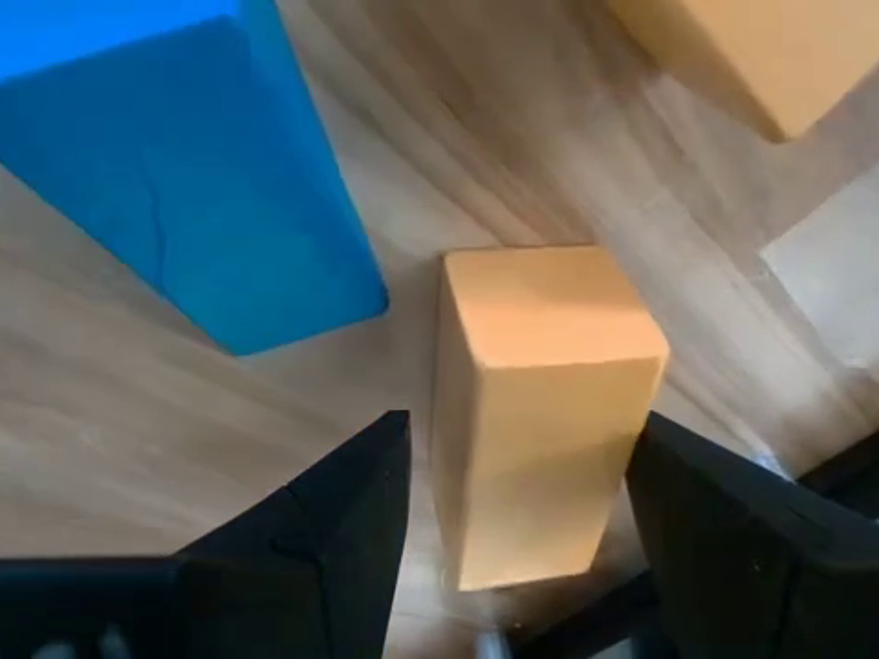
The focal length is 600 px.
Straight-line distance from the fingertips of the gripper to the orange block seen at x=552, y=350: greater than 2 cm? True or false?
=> true
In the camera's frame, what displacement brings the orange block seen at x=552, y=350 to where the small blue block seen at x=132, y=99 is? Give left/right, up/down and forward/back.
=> 4 cm to the left, 2 cm up, 3 cm back
